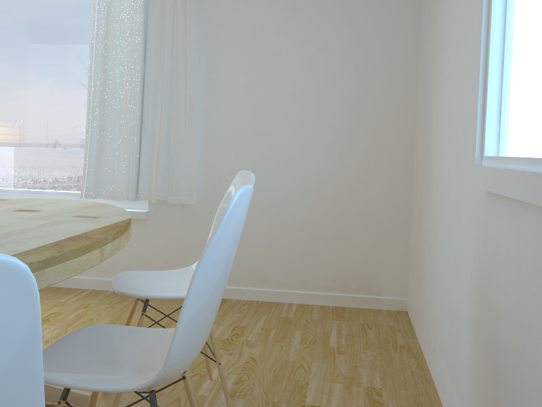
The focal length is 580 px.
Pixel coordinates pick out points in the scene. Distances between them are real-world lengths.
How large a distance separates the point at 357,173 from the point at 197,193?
1042 millimetres

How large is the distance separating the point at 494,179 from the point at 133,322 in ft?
7.69

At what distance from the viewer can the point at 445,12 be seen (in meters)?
2.57

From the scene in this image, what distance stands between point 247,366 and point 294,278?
1138mm

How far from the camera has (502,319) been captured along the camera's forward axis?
1.51m

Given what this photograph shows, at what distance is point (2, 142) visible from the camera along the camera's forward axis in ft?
13.2

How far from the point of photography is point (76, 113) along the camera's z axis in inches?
155

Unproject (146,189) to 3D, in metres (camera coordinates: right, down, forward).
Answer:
(-0.80, -0.09, 3.73)

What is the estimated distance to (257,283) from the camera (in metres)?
3.78

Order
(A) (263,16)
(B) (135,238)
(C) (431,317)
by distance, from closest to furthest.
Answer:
(C) (431,317)
(A) (263,16)
(B) (135,238)

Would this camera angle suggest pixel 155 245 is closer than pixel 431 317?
No

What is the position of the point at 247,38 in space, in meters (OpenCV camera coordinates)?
(-0.15, -1.05, 3.65)

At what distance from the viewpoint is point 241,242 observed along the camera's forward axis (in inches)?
149

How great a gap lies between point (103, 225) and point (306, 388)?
1146 mm

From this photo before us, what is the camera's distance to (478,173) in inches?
63.6

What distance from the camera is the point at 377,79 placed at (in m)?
3.56

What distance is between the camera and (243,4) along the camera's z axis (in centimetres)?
363

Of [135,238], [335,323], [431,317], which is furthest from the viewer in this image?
[135,238]

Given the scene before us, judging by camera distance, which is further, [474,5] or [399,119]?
[399,119]

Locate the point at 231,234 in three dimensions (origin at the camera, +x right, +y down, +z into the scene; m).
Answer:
(-0.09, 0.07, 1.31)

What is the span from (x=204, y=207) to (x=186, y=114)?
0.61m

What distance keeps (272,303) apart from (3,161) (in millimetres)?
2110

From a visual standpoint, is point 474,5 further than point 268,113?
No
